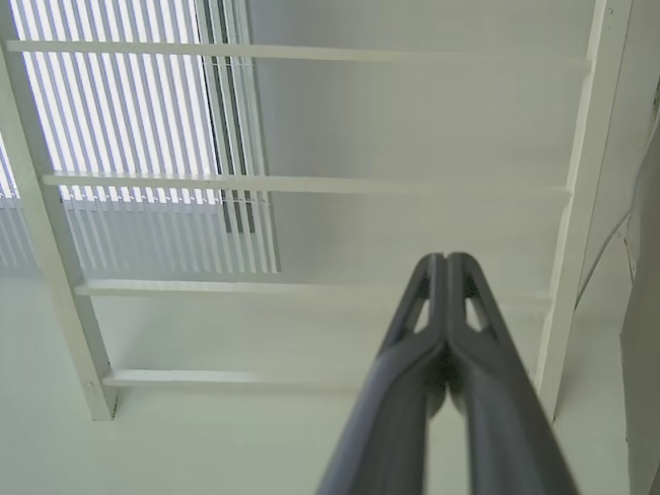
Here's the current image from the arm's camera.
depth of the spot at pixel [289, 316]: 110.7 cm
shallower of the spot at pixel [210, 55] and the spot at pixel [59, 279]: the spot at pixel [210, 55]
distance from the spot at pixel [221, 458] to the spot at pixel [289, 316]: 30.2 cm
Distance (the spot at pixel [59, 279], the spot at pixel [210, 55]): 47.5 cm
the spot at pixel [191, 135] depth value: 94.5 cm
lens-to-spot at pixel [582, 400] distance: 91.4 cm
